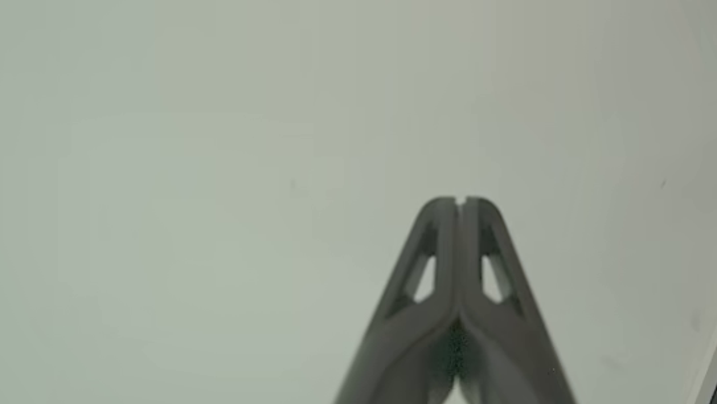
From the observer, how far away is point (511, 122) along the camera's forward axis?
0.68 m

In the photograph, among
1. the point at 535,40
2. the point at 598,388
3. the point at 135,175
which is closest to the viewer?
the point at 535,40

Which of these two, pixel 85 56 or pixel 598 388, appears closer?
pixel 85 56

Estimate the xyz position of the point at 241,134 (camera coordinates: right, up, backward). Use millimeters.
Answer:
(-121, 72, -708)

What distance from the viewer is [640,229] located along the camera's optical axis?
2.408 feet

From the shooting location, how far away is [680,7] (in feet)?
1.96

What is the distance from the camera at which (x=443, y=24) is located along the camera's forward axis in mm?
628

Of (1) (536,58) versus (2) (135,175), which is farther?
(2) (135,175)

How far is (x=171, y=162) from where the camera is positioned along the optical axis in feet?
2.40

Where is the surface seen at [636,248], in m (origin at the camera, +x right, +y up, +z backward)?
(0.334, -0.056, -0.747)

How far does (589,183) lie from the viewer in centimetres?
70.7

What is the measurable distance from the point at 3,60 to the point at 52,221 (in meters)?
0.19

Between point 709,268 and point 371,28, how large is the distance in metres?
0.51

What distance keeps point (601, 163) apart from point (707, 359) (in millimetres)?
360

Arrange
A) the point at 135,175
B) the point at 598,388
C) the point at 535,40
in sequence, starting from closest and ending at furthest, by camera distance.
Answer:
1. the point at 535,40
2. the point at 135,175
3. the point at 598,388

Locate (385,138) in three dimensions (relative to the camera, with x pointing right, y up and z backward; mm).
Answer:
(29, 69, -699)

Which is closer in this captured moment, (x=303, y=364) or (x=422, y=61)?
(x=422, y=61)

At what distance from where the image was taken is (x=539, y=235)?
0.75 meters

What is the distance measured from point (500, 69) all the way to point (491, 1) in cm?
7.0

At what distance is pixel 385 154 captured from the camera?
707 millimetres

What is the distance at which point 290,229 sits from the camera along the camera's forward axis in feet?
2.52

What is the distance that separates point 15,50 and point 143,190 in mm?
181

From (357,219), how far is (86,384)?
435 millimetres
